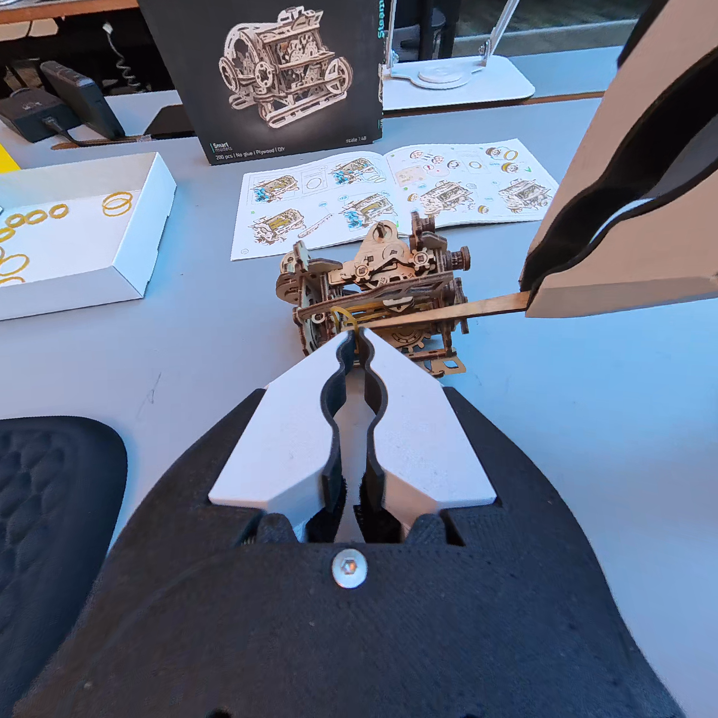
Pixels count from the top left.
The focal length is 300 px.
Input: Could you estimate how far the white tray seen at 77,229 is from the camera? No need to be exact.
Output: Maybe 0.29 m.
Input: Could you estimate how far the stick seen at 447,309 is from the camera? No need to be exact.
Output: Maybe 0.14 m.
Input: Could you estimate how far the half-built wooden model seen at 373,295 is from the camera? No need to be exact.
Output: Maybe 0.14 m.
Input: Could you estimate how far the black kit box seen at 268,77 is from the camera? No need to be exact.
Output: Maybe 0.28 m.
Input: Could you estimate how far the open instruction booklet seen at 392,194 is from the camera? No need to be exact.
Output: Maybe 0.29 m.
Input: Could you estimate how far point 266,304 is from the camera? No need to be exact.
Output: Maybe 0.23 m.
